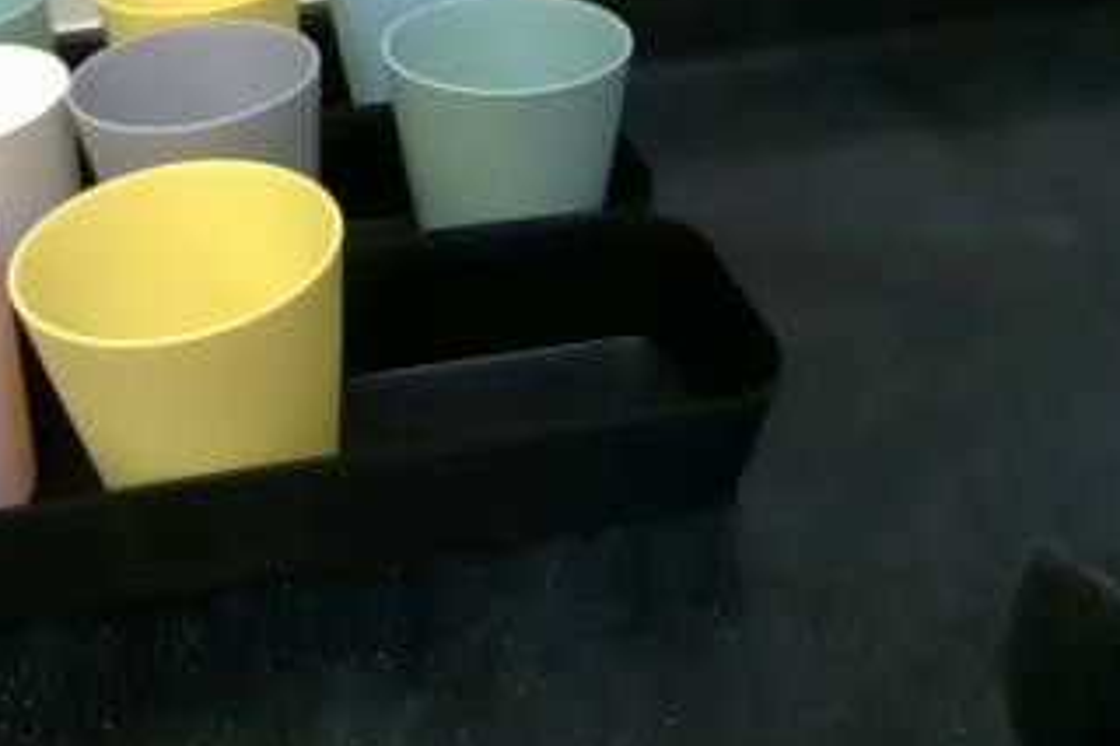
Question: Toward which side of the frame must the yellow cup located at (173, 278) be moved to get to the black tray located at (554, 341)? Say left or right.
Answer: right

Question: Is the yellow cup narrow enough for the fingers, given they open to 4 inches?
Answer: Yes.

